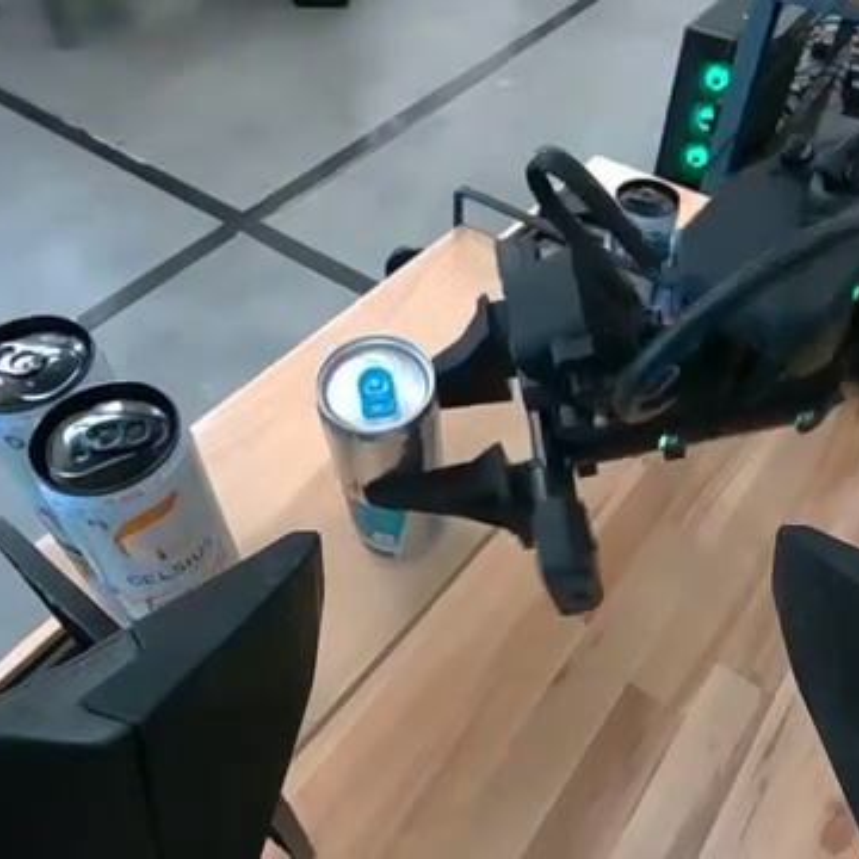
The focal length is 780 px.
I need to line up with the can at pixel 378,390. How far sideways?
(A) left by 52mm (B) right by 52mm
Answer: (A) left by 52mm
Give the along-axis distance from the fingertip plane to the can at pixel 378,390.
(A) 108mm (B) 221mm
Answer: (B) 221mm
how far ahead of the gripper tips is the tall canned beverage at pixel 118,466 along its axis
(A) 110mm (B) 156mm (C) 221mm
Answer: (B) 156mm
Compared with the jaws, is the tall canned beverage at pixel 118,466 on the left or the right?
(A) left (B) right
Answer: (A) left
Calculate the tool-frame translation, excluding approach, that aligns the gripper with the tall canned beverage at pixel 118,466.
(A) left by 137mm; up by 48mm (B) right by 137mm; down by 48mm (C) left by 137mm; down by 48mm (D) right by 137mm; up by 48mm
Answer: (C) left by 137mm; down by 48mm
